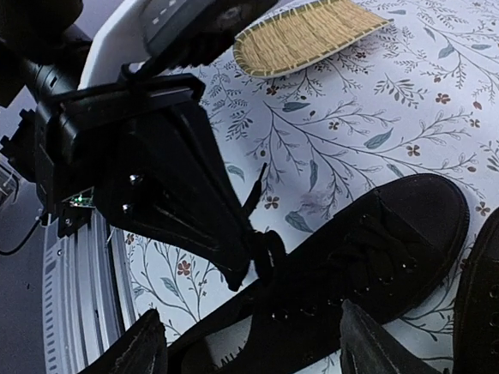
If this image were split down the middle into two tiles, which tile would lack the shoe near x=383, y=252, right or left?

Left.

From the wrist camera's view, if the gripper slides left, is it moving toward or away from the shoe near x=383, y=252?

Away from.

Turning the photo upside down by flipping it top to bottom, on which side would the floral cloth near x=422, y=97 appear, left or right?

Right.

